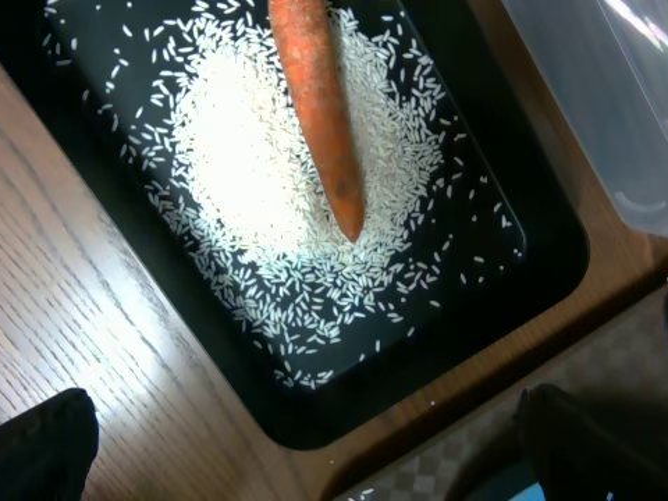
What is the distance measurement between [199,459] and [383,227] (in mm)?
177

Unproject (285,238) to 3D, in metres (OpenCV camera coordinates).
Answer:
(-0.027, -0.006, 0.246)

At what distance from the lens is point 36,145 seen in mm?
223

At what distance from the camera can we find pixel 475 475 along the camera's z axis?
28.5 cm

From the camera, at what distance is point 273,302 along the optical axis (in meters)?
0.251

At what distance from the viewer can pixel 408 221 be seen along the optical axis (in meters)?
0.254

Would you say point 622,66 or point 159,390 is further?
point 159,390

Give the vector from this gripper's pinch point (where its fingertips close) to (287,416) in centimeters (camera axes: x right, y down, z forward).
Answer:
(-1.9, 5.8, 15.4)

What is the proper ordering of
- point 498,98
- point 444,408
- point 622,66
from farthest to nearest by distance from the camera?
point 444,408 > point 498,98 > point 622,66

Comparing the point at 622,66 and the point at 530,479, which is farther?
the point at 530,479

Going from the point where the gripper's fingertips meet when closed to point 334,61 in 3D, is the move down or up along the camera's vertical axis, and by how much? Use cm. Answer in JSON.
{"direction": "up", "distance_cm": 12.4}

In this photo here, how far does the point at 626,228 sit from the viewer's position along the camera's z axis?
27.5cm

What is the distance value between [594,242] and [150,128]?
0.847 ft

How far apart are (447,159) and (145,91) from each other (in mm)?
163

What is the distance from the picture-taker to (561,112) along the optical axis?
10.07 inches

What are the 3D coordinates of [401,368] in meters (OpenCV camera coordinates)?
(0.036, 0.065, 0.251)

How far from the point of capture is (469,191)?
0.838 ft

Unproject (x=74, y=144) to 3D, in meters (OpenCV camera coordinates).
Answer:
(-0.124, -0.051, 0.207)

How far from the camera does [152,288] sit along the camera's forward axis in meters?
0.244

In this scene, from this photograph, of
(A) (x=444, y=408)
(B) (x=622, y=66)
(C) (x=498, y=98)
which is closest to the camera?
(B) (x=622, y=66)

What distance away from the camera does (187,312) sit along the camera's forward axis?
226 mm

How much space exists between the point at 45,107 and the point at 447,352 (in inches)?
9.14

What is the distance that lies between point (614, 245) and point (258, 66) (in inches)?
8.99

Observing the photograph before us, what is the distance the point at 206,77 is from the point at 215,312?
0.407ft

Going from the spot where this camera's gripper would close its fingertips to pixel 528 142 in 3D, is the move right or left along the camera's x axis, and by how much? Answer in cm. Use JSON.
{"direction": "right", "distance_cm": 10.0}

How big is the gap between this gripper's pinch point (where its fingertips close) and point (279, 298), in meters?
0.158
